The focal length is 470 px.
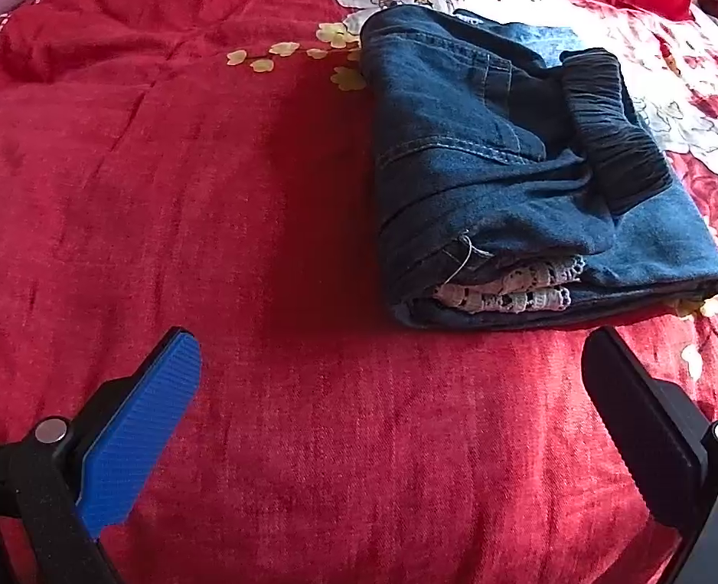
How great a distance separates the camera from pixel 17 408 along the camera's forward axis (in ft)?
0.483

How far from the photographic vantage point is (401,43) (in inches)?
8.73

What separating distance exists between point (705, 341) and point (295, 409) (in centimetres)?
20.1

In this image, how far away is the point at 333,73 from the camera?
26.9 centimetres

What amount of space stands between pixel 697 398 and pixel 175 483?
0.227m

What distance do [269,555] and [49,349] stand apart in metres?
0.114

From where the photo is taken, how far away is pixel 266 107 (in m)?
0.247

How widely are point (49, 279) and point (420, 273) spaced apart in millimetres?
157

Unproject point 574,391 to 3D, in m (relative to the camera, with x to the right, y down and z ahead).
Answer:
(0.089, 0.045, 0.183)

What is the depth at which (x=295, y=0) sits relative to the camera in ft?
1.043

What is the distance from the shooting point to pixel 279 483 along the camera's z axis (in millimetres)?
156

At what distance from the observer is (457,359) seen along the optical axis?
0.605 feet

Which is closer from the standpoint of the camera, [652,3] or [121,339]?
[121,339]

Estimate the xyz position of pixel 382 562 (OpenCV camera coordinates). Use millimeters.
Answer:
(7, 99, 151)

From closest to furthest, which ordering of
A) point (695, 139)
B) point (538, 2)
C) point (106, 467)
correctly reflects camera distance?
1. point (106, 467)
2. point (695, 139)
3. point (538, 2)

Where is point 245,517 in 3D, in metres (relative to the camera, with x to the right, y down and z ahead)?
(-0.040, 0.081, 0.150)

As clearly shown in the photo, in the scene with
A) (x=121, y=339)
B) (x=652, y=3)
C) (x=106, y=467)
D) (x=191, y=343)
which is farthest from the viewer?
(x=652, y=3)

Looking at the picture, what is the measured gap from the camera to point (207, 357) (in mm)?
173

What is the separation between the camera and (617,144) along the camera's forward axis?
17.5 cm

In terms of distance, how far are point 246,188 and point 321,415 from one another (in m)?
0.110

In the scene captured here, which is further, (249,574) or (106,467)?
(249,574)

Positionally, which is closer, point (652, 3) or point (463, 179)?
point (463, 179)

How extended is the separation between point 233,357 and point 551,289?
5.17 inches
